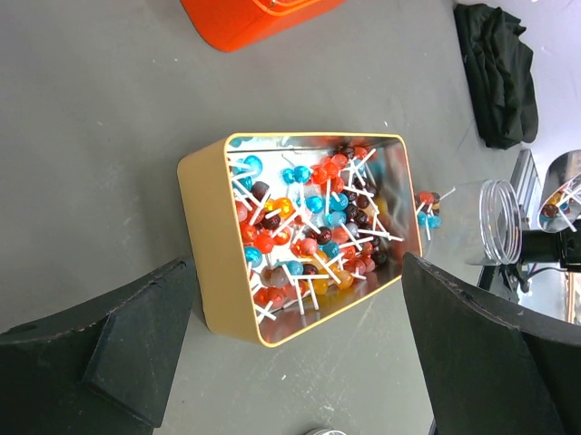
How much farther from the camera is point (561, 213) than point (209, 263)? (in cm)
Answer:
13
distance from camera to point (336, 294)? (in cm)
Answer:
26
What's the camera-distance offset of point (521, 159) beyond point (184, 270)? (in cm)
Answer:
66
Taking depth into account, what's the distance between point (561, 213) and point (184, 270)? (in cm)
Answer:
36
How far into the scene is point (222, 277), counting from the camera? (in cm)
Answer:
19
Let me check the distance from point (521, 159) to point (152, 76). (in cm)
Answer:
84
